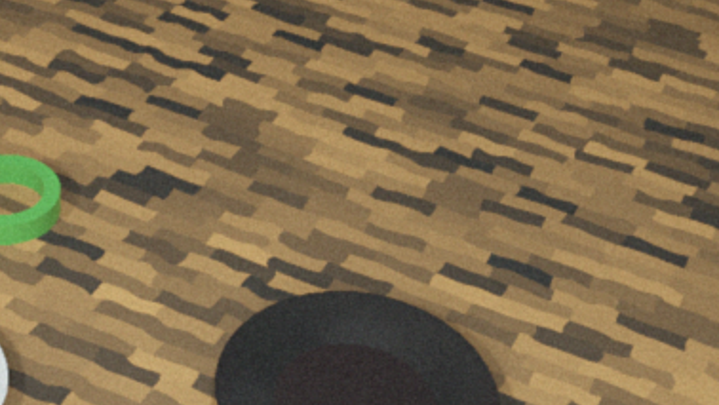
From the viewpoint of this photo, the spot at pixel 181,61 is 148.1 centimeters away.
The spot at pixel 480,398 appears at a camera distance of 112.7 centimeters.
Looking through the camera, the spot at pixel 128,291 is about 119.2 centimeters away.
The depth of the spot at pixel 463,345 is 116.9 centimeters.
The camera is separated from the spot at pixel 343,187 by 134.6 centimeters.
In camera coordinates, the spot at pixel 295,362 has a depth of 114.7 centimeters.
From the lens, the spot at pixel 562,381 is about 117.8 centimeters away.
The straight-line distance between the spot at pixel 463,345 and the spot at pixel 128,291 is 30.1 centimeters.
